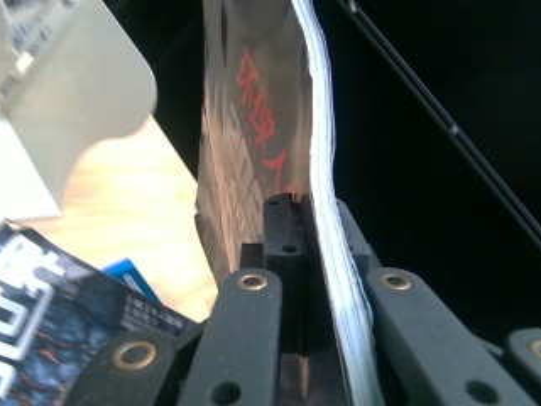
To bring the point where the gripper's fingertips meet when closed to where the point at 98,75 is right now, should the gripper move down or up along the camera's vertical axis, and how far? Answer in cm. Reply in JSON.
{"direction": "up", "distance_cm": 12.7}

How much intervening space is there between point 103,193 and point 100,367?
42.3 centimetres

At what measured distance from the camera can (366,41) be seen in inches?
43.86

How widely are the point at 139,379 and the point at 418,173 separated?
1.174 m

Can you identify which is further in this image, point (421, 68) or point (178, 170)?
point (421, 68)

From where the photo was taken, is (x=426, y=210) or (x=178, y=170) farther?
(x=426, y=210)

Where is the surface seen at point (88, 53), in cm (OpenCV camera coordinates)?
(-17.2, -14.1, 34.1)

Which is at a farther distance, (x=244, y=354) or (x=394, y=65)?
(x=394, y=65)

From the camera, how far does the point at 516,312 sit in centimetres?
107.4

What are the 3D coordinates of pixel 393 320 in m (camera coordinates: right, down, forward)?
(0.020, 0.020, 0.061)

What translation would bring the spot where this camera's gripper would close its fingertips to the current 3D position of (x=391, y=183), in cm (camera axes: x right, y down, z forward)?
(37.1, -6.9, 104.4)

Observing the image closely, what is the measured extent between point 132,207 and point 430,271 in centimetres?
98.6

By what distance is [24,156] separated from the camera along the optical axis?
1.223 feet

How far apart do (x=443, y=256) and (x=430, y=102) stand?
463 mm

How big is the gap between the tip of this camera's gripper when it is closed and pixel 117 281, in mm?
241

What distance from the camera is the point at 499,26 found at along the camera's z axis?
3.152ft

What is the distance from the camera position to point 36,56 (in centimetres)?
35.5

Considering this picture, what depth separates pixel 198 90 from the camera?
1525 millimetres

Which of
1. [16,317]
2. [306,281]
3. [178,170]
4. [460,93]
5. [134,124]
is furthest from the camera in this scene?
[460,93]

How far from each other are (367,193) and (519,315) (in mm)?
557

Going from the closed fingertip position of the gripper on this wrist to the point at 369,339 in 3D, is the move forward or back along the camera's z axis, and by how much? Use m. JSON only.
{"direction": "back", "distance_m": 0.047}

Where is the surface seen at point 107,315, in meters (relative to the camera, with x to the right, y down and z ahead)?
(-0.125, 0.086, 0.277)

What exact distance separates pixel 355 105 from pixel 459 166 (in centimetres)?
35.4

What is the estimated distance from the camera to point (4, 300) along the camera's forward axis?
8.84 inches

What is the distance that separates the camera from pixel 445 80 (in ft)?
3.422

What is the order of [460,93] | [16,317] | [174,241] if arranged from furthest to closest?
[460,93], [174,241], [16,317]

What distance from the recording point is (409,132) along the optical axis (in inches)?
43.87
